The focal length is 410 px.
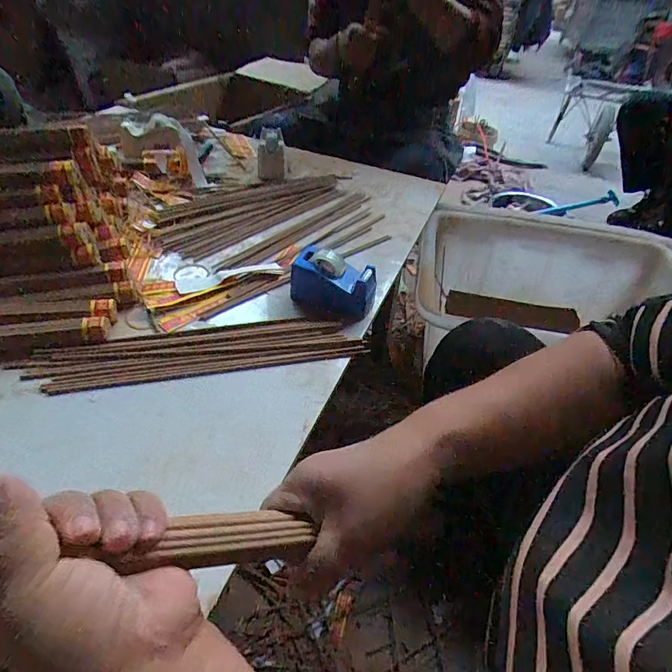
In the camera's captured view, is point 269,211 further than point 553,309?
No

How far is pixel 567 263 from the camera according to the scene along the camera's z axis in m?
0.975

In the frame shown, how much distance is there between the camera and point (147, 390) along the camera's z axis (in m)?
0.402

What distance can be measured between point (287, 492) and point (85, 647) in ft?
0.363

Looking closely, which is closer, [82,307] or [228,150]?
[82,307]

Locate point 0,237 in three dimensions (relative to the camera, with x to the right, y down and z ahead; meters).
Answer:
(-0.356, -0.104, 0.439)

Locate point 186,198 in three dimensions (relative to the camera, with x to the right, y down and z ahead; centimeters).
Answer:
(-24.3, -22.4, 67.4)

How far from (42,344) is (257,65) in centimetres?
143.5

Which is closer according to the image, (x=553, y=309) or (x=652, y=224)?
(x=553, y=309)

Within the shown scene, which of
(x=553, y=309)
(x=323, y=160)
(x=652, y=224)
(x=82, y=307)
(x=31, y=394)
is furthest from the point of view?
(x=652, y=224)

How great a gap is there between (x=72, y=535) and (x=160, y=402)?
221 mm

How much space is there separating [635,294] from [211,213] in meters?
0.953

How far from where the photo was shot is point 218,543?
0.687 feet

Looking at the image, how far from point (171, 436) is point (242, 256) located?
11.23 inches

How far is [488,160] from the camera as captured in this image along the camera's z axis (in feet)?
6.050

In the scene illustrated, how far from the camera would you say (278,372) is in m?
0.431

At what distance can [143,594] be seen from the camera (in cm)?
18.1

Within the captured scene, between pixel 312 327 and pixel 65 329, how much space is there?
257mm

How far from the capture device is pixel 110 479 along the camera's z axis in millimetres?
343

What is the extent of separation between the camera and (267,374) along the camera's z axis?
0.428 meters

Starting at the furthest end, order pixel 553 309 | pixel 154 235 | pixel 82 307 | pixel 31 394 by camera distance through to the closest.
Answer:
pixel 553 309
pixel 154 235
pixel 82 307
pixel 31 394

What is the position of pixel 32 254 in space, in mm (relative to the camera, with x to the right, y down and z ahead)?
(-331, -89, 451)

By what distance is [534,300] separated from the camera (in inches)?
40.57
